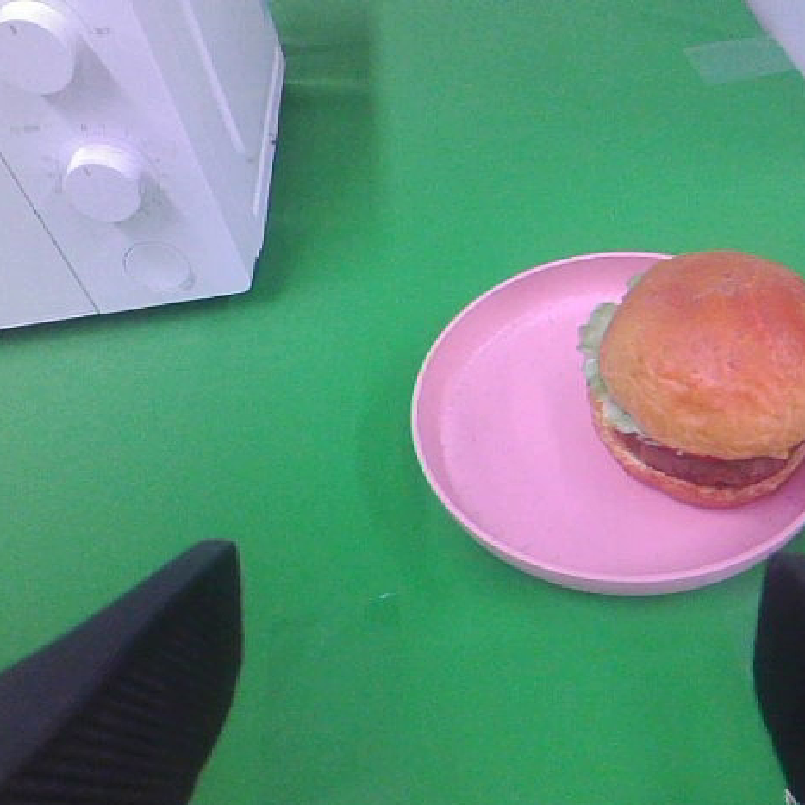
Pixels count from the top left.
How far does the hand have to reach forward to get level with the burger near (x=717, y=376), in centimeters? Reply in plain English. -> The remaining forward travel before the fingers are even with the burger near (x=717, y=376) is 19.8 centimetres.
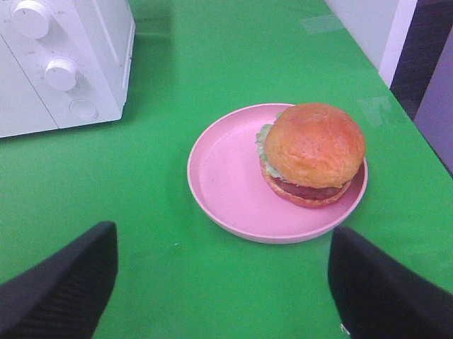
How far does the hand have to reach forward to get level with the burger near (x=314, y=152), in centimeters? Reply in plain English. -> The remaining forward travel before the fingers are even with the burger near (x=314, y=152) is 19.9 centimetres.
